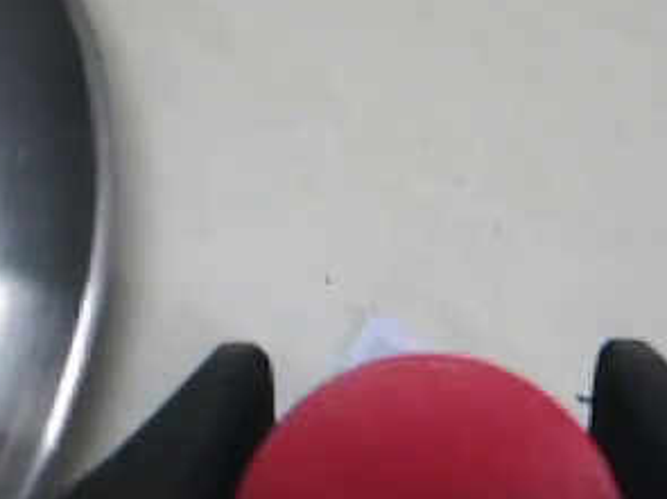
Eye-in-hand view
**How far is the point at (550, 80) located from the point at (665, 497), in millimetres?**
The distance is about 173 millimetres.

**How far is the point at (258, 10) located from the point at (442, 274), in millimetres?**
The distance is about 77 millimetres.

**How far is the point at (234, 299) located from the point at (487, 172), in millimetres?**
The distance is about 63 millimetres.

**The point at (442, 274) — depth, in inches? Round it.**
Close to 10 inches.

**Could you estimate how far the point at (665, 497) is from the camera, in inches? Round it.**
That's 4 inches.

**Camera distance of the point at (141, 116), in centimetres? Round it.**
The camera is 26 centimetres from the point at (141, 116).

